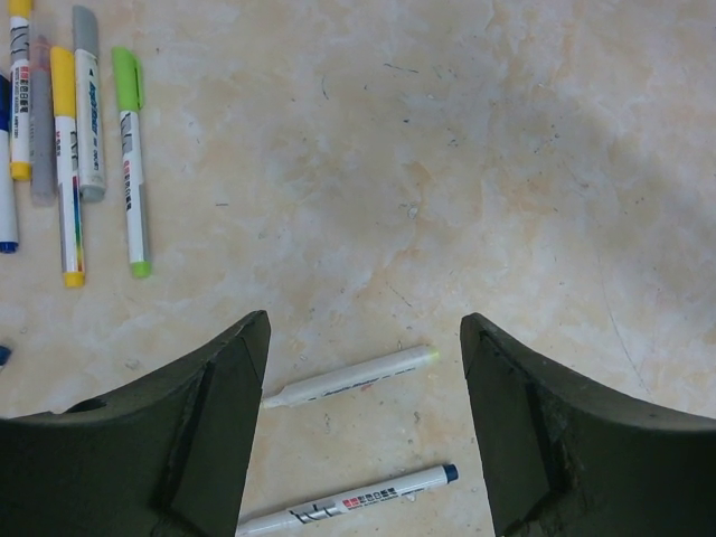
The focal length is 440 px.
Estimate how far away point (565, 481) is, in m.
0.072
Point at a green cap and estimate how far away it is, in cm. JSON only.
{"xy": [128, 67], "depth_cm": 26.4}
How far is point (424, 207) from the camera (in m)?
0.286
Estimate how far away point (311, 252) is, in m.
0.271
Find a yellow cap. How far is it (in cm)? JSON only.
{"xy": [60, 56], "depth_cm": 25.5}
